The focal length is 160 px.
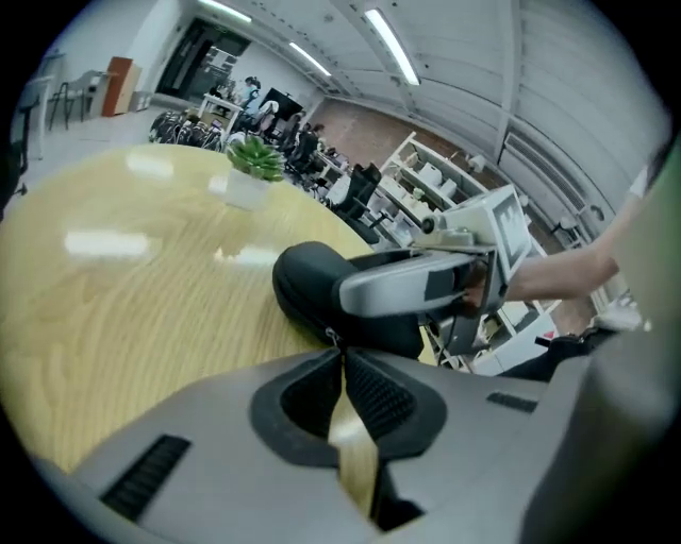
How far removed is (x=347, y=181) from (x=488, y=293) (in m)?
3.102

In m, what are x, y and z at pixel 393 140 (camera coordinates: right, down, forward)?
(1.044, -2.667, 2.657)

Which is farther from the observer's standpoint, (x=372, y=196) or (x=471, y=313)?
(x=372, y=196)

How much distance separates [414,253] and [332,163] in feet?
11.594

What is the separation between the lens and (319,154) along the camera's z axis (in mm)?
2943

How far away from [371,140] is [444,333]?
4.091m

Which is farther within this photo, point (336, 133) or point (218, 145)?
point (336, 133)

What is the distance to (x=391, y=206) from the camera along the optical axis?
7.163ft

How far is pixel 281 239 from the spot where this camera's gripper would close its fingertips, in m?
0.153

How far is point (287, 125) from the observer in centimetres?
314.7

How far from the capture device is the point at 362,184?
5.598 ft

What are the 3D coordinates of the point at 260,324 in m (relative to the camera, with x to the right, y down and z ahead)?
(-0.061, 0.040, 0.110)

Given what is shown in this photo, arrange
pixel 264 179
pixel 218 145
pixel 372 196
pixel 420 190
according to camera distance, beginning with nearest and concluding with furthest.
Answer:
pixel 264 179, pixel 218 145, pixel 420 190, pixel 372 196

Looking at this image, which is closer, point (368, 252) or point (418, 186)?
point (368, 252)

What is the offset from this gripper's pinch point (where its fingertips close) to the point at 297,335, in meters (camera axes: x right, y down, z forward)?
(-0.045, -0.001, 0.015)

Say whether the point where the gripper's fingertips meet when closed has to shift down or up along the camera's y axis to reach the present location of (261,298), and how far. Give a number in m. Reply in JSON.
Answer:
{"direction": "up", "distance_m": 0.031}

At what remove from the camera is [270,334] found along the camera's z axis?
0.361 feet

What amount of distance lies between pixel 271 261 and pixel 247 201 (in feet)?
0.295

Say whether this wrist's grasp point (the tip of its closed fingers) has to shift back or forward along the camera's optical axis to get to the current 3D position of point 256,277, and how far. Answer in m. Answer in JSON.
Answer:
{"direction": "forward", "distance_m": 0.025}

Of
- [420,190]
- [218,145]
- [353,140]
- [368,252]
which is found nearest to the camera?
[368,252]

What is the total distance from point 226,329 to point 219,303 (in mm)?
21

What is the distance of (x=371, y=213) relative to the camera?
2326 millimetres

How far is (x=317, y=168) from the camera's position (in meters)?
2.848

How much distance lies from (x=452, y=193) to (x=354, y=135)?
2.833 meters

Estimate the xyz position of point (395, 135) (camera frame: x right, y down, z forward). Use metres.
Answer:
(1.094, -2.793, 2.620)

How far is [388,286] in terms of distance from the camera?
8.2 cm

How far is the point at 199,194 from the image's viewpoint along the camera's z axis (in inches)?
5.54
